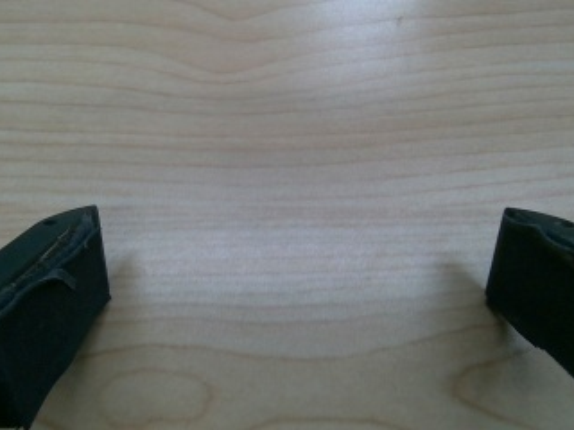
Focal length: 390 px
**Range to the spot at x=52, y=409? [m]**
~0.08 m

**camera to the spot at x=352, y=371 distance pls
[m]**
~0.09 m

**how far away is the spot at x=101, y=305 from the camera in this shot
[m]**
~0.09 m

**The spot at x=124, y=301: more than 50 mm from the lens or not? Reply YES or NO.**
YES

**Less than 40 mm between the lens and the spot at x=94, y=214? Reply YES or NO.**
NO

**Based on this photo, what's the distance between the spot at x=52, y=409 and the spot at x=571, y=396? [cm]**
~11 cm

